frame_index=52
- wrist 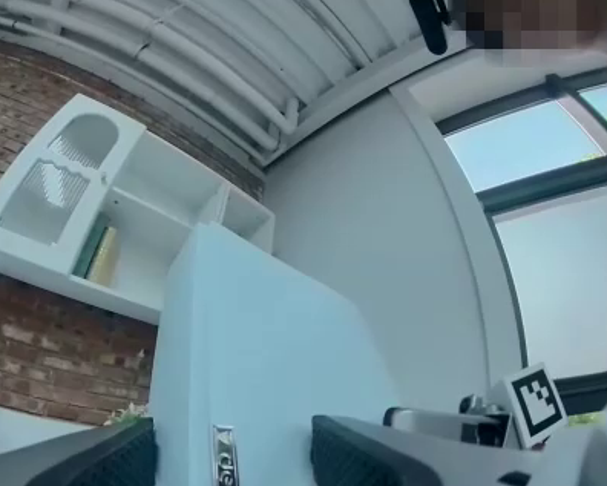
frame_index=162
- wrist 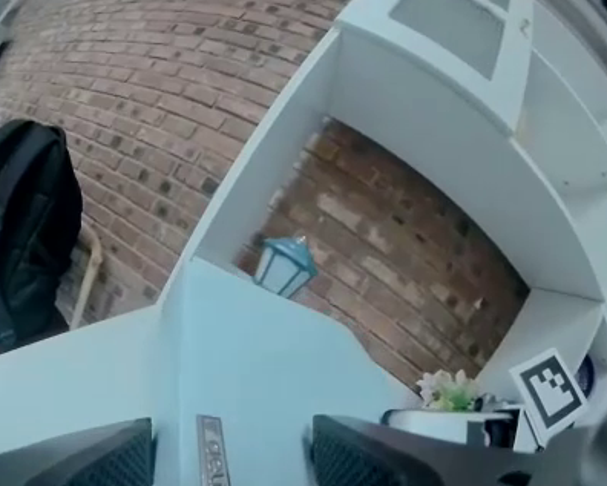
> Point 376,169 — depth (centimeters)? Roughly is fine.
Around 64 cm
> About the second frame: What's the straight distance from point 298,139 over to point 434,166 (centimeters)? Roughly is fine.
Around 30 cm
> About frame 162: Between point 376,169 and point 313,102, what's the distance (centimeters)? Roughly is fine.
Around 29 cm
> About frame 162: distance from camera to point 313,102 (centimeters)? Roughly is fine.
Around 41 cm
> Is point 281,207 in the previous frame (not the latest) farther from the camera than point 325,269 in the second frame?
Yes
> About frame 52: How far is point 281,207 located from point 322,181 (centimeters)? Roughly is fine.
Around 33 cm
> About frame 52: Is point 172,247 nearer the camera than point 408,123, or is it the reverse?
Point 172,247
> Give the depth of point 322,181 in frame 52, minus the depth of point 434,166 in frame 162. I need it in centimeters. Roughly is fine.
100 cm
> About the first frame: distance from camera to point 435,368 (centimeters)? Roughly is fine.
Around 67 cm
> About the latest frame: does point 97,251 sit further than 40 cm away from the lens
Yes
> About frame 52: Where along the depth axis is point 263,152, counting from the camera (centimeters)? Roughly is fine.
Around 170 cm
